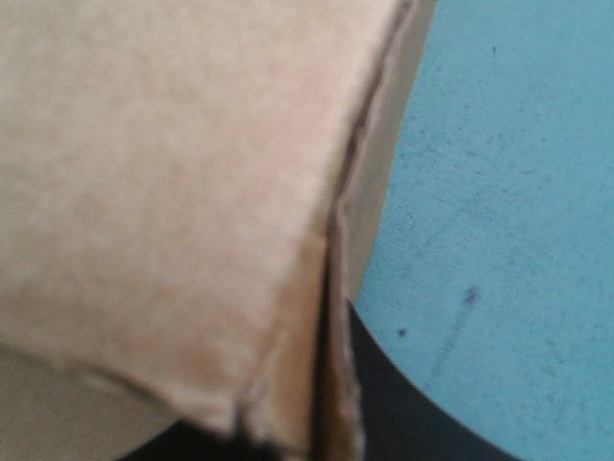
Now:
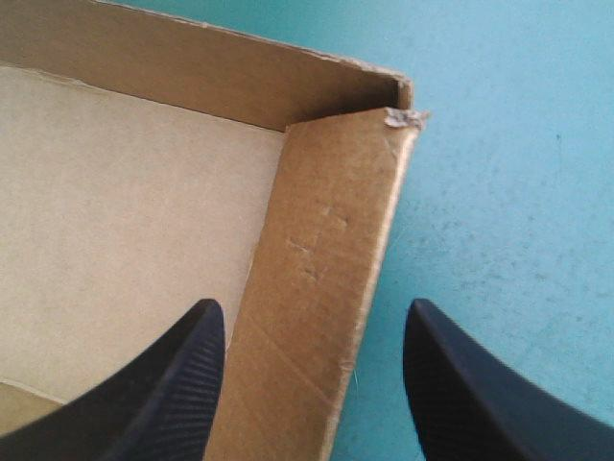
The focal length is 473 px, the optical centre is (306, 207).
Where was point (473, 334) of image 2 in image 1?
[406, 197]
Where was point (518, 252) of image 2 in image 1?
[453, 132]
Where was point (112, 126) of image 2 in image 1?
out of view
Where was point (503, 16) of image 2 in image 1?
out of view
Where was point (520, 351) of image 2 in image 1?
[448, 215]
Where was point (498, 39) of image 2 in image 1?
out of view
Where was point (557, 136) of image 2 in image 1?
[493, 47]
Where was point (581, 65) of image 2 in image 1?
out of view
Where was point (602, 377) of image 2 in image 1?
[524, 243]
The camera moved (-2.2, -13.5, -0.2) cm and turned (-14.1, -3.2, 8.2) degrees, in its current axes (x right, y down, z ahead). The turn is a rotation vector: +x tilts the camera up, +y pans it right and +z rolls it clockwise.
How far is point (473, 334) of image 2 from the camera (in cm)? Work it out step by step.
Match in image 1: (406, 197)
Lens distortion: small
Corrected for the turn = (406, 197) rotated by (14.1, 3.2, -8.2) degrees = (427, 60)
Disparity in y = 60 − 334 = -274 px
Pixels from centre = 60 − 207 = -147 px
Depth = (focal length × move down − pixels from centre × move ahead) / disparity = (473 × (-13.5) − (-147) × (-0.2)) / (-274) = (-6385.5 − 29.4) / (-274) = -6414.9 / (-274) = 23.4 cm
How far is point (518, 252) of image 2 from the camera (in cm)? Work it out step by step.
Match in image 1: (453, 132)
Lens distortion: small
Corrected for the turn = (453, 132) rotated by (14.1, 3.2, -8.2) degrees = (473, -22)
Disparity in y = -22 − 252 = -274 px
Pixels from centre = -22 − 207 = -229 px
Depth = (focal length × move down − pixels from centre × move ahead) / disparity = (473 × (-13.5) − (-229) × (-0.2)) / (-274) = (-6385.5 − 45.8) / (-274) = -6431.3 / (-274) = 23.5 cm
